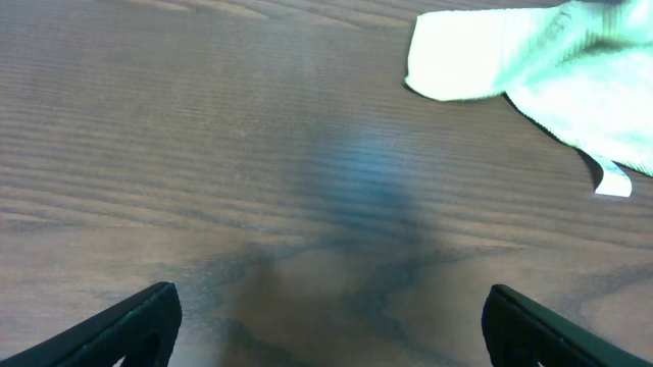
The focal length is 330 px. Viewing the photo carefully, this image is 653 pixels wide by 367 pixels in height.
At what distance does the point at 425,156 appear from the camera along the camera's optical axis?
216 mm

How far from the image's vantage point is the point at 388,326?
0.166 metres

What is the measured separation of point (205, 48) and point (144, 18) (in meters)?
0.057

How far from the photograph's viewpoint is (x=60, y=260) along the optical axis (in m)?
0.164

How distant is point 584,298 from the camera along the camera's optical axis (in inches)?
7.21

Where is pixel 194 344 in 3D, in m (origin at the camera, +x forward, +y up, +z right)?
(0.153, -0.075, -0.063)

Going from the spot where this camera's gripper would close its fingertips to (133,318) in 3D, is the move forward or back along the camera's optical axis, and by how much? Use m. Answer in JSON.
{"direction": "back", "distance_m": 0.021}

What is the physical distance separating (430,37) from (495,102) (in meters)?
0.078

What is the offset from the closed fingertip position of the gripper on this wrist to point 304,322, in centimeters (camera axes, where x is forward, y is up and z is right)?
(6.7, -3.4, -1.1)

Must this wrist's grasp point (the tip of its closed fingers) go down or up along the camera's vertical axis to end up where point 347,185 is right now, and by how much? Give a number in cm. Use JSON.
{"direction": "up", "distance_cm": 3.3}

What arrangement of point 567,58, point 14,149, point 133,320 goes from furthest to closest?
point 567,58
point 14,149
point 133,320

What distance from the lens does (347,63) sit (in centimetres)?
24.8

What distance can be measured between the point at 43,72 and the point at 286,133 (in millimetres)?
165

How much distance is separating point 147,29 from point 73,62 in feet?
0.179

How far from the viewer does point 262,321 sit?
161 millimetres

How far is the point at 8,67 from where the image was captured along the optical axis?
0.214 m

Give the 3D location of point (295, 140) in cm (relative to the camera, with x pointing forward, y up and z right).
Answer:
(21.2, 2.8, -2.2)

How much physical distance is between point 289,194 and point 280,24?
148 millimetres

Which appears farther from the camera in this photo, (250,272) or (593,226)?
(593,226)

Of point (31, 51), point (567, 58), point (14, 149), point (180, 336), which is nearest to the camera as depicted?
point (180, 336)

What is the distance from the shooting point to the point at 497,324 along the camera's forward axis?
88mm

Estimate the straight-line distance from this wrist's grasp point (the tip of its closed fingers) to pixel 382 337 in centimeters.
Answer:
8.4

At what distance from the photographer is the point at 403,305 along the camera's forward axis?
0.171 m

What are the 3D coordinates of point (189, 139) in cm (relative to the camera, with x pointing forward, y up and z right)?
(20.4, 2.8, -8.6)

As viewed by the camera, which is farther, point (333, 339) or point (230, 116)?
point (230, 116)

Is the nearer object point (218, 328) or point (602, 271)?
point (218, 328)

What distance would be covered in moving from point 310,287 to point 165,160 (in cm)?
11.3
